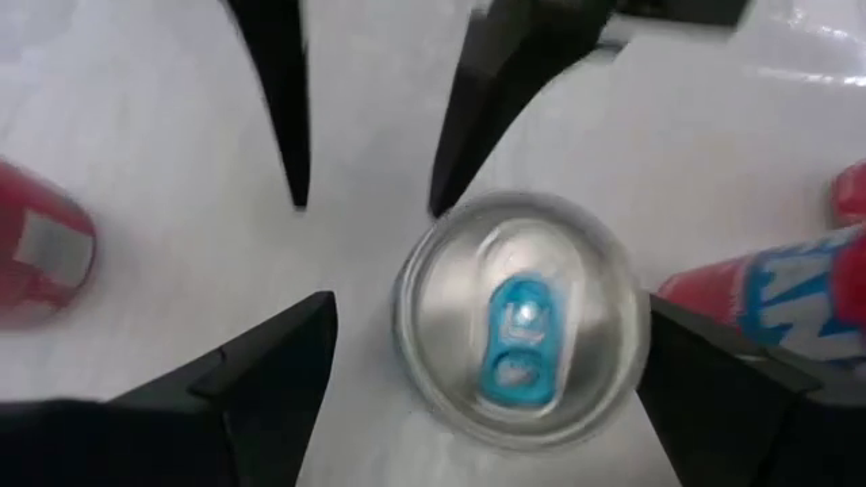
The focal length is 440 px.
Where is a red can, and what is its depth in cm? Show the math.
Position in the image: (46, 225)
Opposite edges: (48, 183), (48, 315)
Size in the image = 315 - 183 = 132 px
Actual size: about 5.3 cm
Depth = focal length * actual size / size in the image = 440 * 5.3 / 132 = 17.7 cm
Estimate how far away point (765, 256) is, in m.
0.175
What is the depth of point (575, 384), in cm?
9.1
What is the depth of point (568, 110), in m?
0.268
